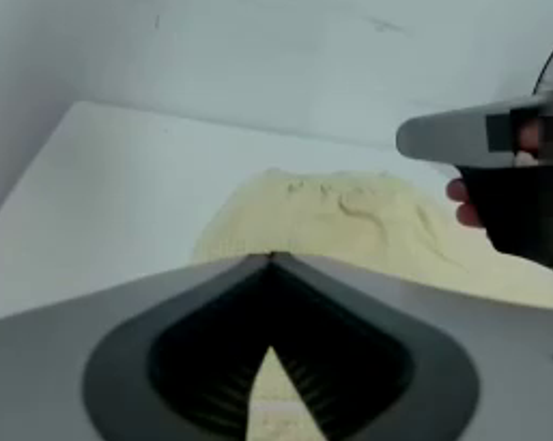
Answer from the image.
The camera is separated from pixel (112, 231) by 320 millimeters.
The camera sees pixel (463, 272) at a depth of 420 millimeters.
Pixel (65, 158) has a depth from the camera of 374 millimeters.
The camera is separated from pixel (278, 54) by 573 millimeters.
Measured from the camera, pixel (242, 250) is 365 millimeters away.
